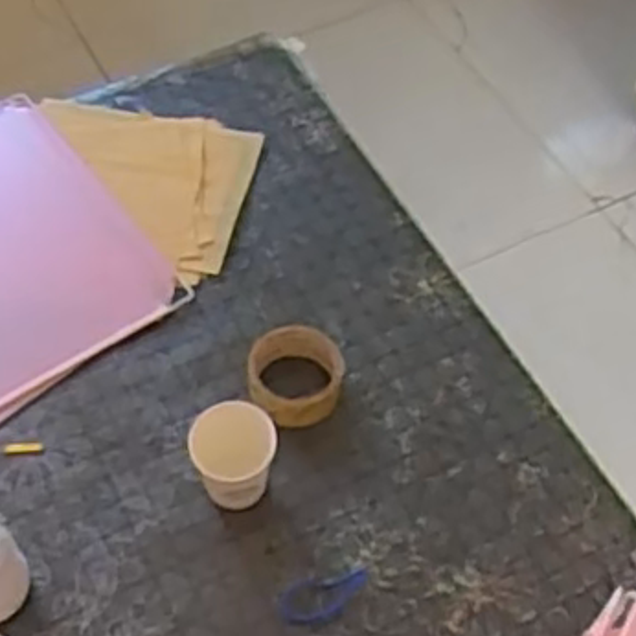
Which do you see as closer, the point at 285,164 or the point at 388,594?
the point at 388,594

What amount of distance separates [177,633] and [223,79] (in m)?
0.67

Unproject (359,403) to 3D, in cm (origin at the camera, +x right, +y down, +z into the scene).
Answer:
(4.0, 8.3, 102.8)

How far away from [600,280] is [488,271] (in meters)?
0.19

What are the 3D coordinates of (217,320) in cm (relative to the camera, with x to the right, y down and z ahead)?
(-10.1, 0.3, 107.2)

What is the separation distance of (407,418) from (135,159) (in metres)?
0.42

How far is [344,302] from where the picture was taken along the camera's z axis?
109.6cm

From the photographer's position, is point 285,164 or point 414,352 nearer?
point 414,352

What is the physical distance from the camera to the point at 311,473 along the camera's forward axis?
977 millimetres

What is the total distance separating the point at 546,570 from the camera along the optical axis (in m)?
0.94

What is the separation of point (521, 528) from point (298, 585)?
211 mm

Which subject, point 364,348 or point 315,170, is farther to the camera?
point 315,170

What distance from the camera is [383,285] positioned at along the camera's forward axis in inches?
43.82

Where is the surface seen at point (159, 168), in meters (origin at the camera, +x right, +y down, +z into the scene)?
(-0.175, -0.164, 1.165)

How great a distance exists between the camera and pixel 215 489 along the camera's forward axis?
90.2 cm

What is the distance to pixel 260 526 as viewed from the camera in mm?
942

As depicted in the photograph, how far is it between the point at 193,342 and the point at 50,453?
176mm

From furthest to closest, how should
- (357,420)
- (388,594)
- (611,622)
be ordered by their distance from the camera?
(357,420)
(388,594)
(611,622)

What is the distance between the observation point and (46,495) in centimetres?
95.6

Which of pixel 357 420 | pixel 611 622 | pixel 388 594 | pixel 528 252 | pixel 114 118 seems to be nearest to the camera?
pixel 611 622

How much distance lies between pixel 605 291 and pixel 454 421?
760 millimetres

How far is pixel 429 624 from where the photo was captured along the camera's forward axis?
89.6 cm

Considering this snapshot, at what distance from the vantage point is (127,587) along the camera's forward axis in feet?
2.98
